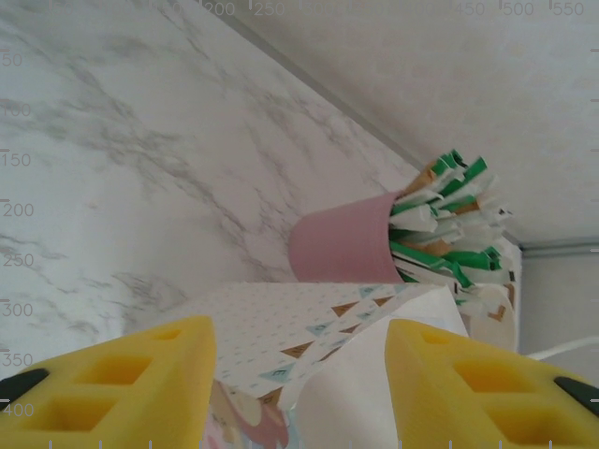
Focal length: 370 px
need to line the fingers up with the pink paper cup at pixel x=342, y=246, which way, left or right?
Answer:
Right
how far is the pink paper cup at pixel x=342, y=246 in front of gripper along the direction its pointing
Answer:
10.3 inches
